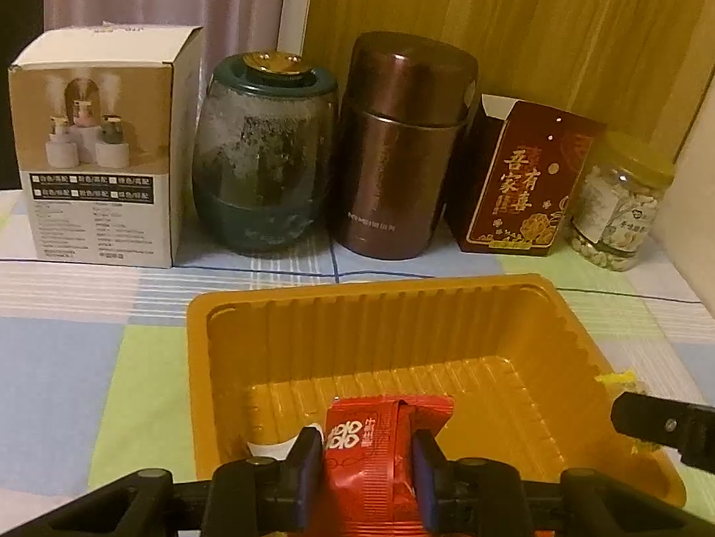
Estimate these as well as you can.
Which is closest to the camera between the white box at pixel (103,104) and the brown canister at pixel (409,94)? Answer in a sentence. -> Measured from the camera, the closer of the white box at pixel (103,104) and the brown canister at pixel (409,94) is the white box.
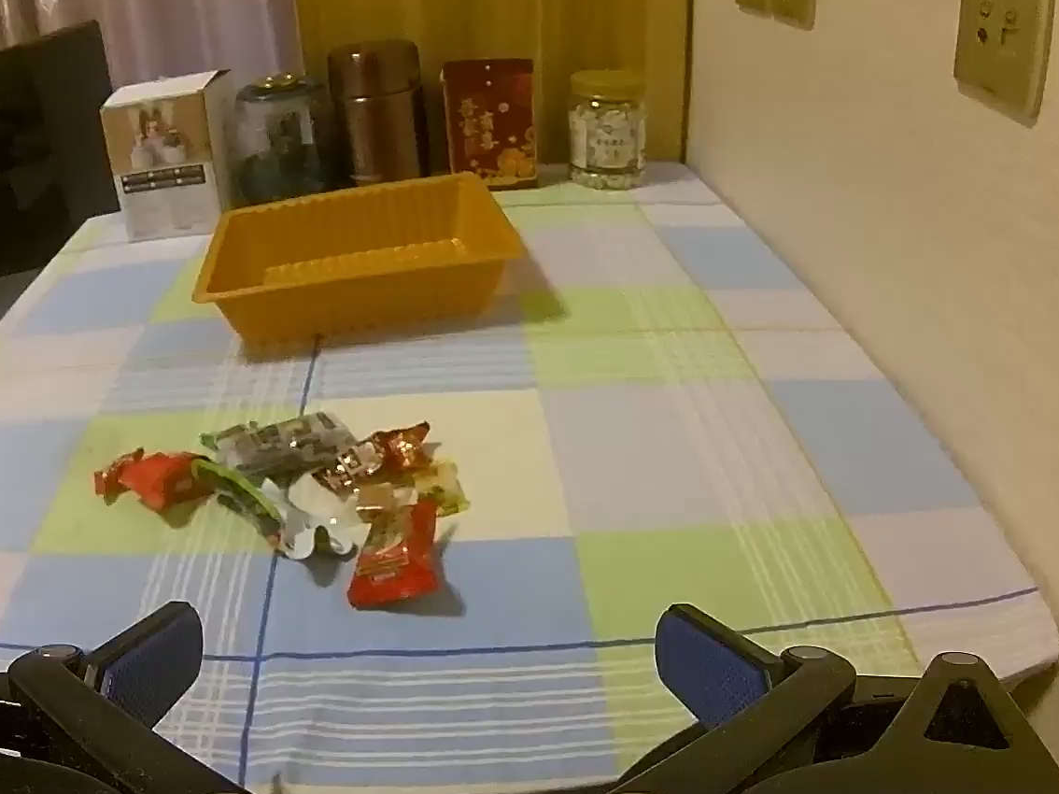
Which is closest to the camera between the red packet at pixel (396,560) and the white box at pixel (168,126)? Answer in a sentence. -> Measured from the camera, the closer of the red packet at pixel (396,560) and the white box at pixel (168,126) is the red packet.
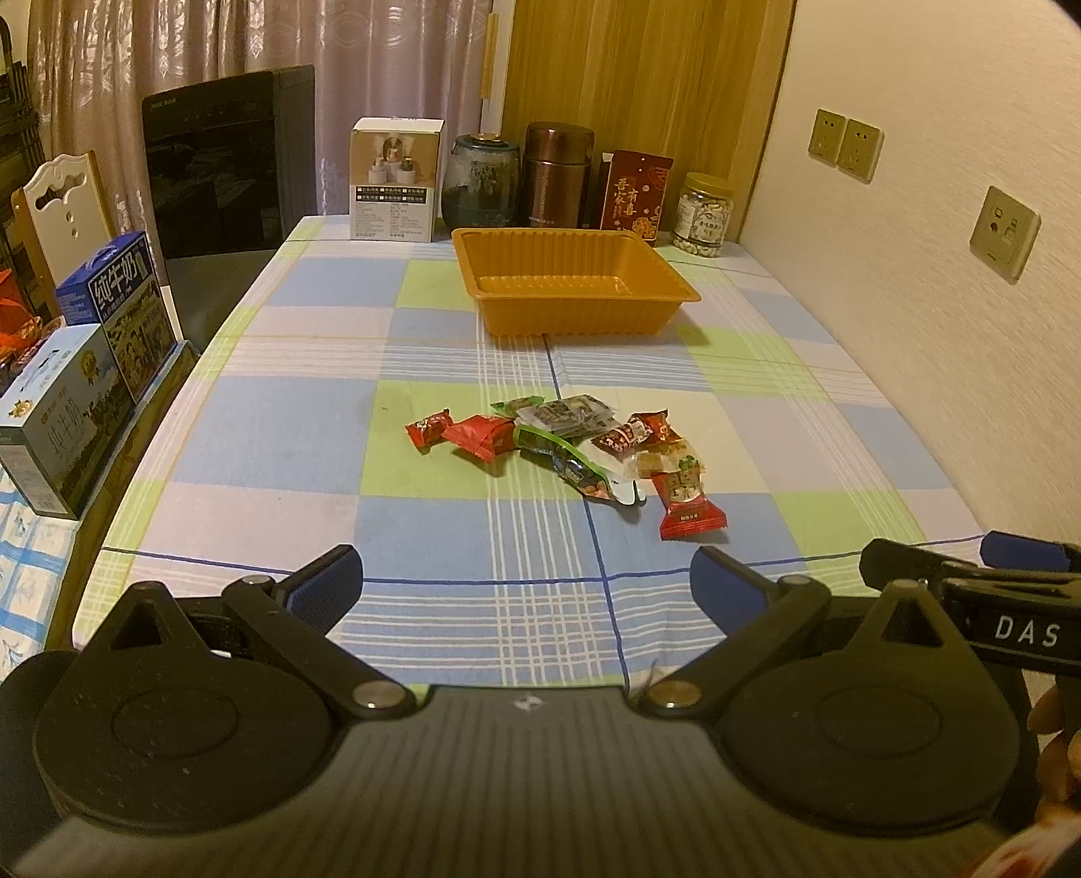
Which is closest to the camera between the red packet at pixel (486,437) and the orange plastic tray at pixel (561,281)? Answer in a sentence. -> Measured from the camera, the closer of the red packet at pixel (486,437) and the orange plastic tray at pixel (561,281) is the red packet.
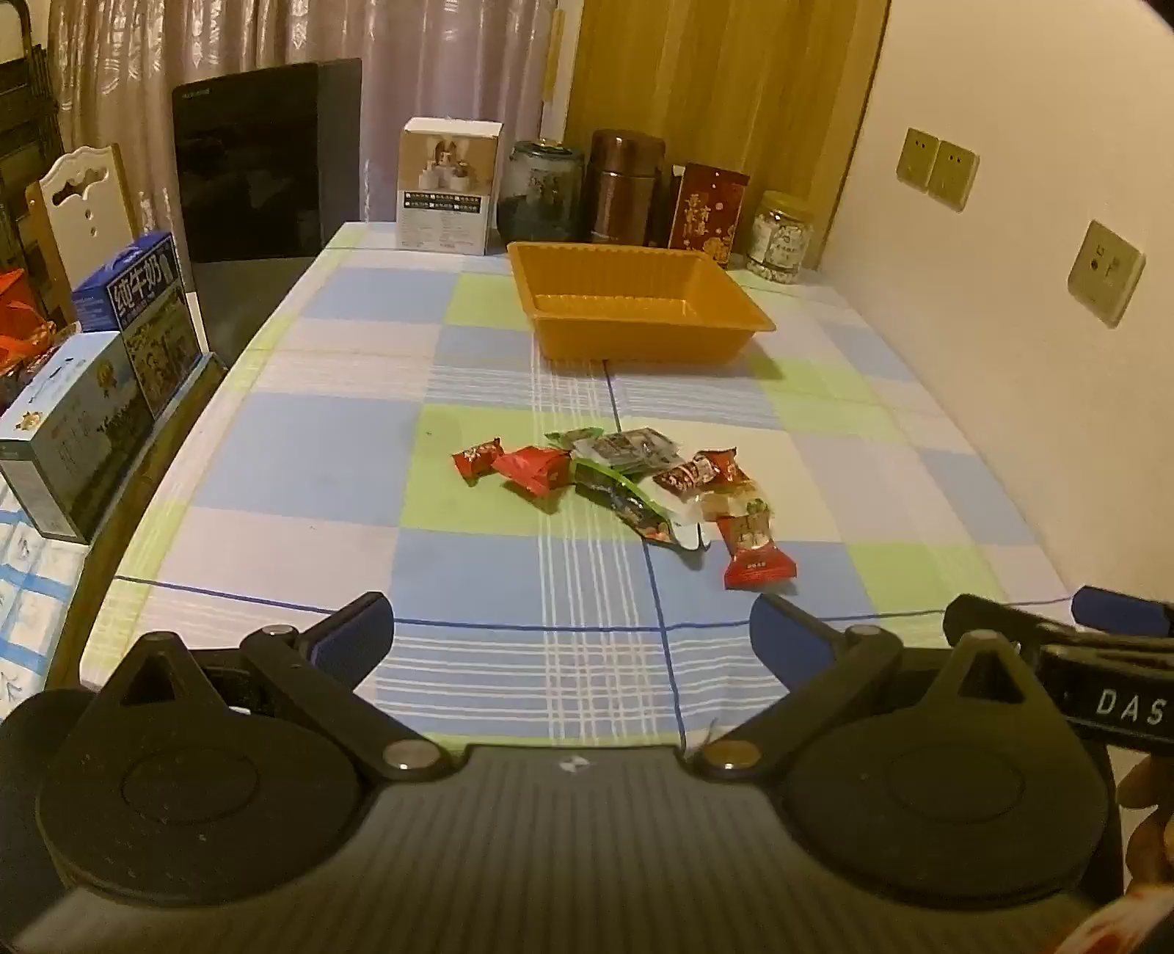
Which is closest to the camera between the red packet at pixel (536,468) and the orange plastic tray at pixel (577,323)? Answer in a sentence. -> Measured from the camera, the closer of the red packet at pixel (536,468) and the orange plastic tray at pixel (577,323) is the red packet.
